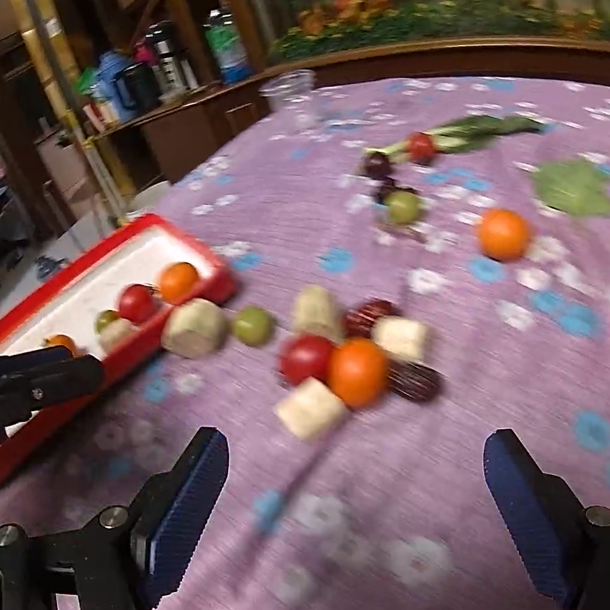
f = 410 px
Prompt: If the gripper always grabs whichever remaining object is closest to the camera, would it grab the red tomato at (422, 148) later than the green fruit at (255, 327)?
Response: Yes.

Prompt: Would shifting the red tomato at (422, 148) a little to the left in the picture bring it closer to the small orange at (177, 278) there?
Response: Yes.

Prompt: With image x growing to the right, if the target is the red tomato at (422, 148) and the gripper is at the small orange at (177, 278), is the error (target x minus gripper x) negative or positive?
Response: Positive.

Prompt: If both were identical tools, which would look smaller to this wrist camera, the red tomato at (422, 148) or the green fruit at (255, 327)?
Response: The red tomato.

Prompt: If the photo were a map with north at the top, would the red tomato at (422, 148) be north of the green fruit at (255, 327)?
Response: Yes.

